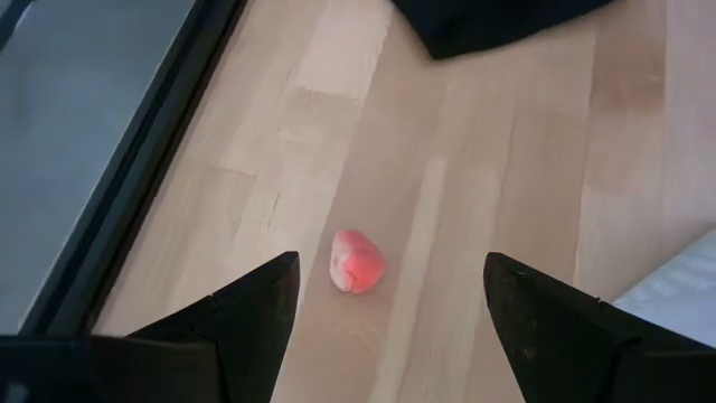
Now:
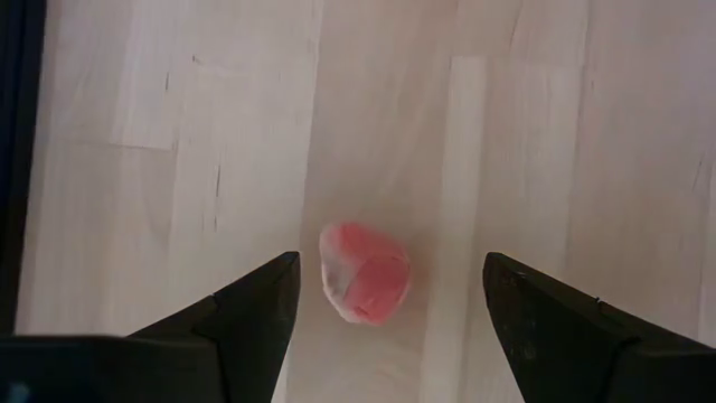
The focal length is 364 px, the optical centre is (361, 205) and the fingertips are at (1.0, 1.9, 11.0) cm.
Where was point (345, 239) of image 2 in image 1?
[349, 236]
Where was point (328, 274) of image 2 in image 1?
[335, 258]
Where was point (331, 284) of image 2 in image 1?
[335, 264]
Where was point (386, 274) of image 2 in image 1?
[371, 260]
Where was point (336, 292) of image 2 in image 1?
[337, 268]
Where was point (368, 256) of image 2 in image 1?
[363, 248]
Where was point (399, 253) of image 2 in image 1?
[381, 253]
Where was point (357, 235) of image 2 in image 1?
[357, 236]
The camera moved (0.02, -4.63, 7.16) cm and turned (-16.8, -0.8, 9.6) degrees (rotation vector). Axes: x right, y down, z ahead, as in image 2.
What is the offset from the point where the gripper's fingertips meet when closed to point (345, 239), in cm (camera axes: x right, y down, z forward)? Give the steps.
Same point in image 1: (349, 236)
Lens distortion: small
Corrected for the turn = (349, 236) rotated by (16.8, 0.8, -9.6) degrees = (350, 130)
Disparity in y = 130 − 239 = -109 px
Pixels from centre = 130 − 205 = -75 px
Depth = (focal length × move down − pixels from centre × move ahead) / disparity = (364 × (-4.63) − (-75) × 7.16) / (-109) = (-1685.32 − (-537)) / (-109) = -1148.32 / (-109) = 10.5 cm
Right of the camera = (x − centre x) × depth / focal length = (345 − 361) × 10.5 / 364 = -0.5 cm
Down from the camera = (y − centre y) × depth / focal length = (239 − 205) × 10.5 / 364 = 1.0 cm
Offset = (right, down, depth) − fingertips = (-0.5, 1.0, 10.5) − (1.0, 1.9, 11.0) = (-1.5, -0.9, -0.5) cm
Between the fingers? yes
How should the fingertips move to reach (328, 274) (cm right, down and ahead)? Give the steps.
Same point in image 1: (335, 258)
Lens distortion: small
Corrected for the turn = (335, 258) rotated by (16.8, 0.8, -9.6) degrees = (340, 154)
Disparity in y = 154 − 274 = -120 px
Pixels from centre = 154 − 205 = -51 px
Depth = (focal length × move down − pixels from centre × move ahead) / disparity = (364 × (-4.63) − (-51) × 7.16) / (-120) = (-1685.32 − (-365.16)) / (-120) = -1320.16 / (-120) = 11.0 cm
Right of the camera = (x − centre x) × depth / focal length = (328 − 361) × 11.0 / 364 = -1.0 cm
Down from the camera = (y − centre y) × depth / focal length = (274 − 205) × 11.0 / 364 = 2.1 cm
Offset = (right, down, depth) − fingertips = (-1.0, 2.1, 11.0) − (1.0, 1.9, 11.0) = (-2.0, 0.2, 0.0) cm
Between the fingers? maybe
